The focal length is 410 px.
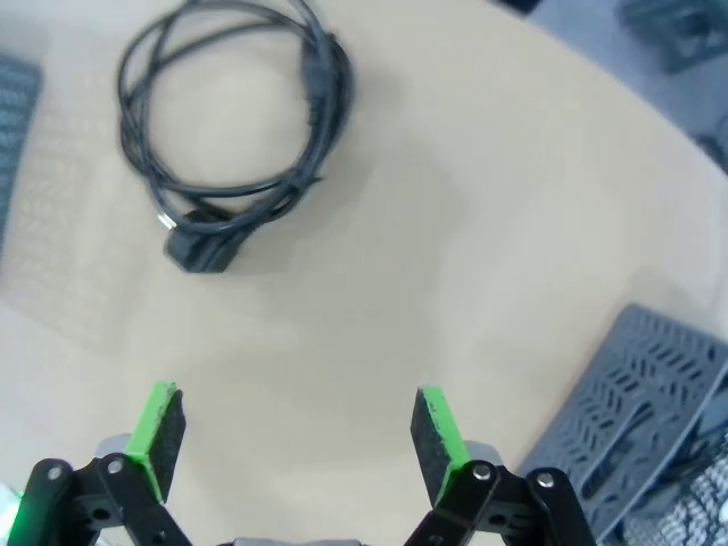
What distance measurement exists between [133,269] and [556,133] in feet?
1.04

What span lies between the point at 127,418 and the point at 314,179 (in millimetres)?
250

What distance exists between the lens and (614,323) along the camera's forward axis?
299mm

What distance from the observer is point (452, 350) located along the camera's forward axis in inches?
11.61

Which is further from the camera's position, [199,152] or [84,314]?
[84,314]

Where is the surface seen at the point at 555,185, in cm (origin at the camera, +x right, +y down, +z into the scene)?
(13.6, -6.8, 26.8)

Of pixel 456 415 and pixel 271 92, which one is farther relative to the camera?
pixel 456 415

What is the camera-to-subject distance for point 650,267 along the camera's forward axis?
11.37 inches

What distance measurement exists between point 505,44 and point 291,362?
270 mm

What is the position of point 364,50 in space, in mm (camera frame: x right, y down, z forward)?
(0, -149, 239)

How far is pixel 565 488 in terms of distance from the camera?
0.08m

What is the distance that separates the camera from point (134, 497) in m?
0.07

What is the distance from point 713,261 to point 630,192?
0.14m

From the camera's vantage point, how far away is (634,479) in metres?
0.20

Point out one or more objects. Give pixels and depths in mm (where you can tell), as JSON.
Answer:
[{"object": "loose cable", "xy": [233, 137]}, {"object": "plug", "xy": [206, 249], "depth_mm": 234}]

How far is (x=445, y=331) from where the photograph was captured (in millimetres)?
291

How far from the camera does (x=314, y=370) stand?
29.2 centimetres

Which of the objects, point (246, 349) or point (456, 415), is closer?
point (246, 349)
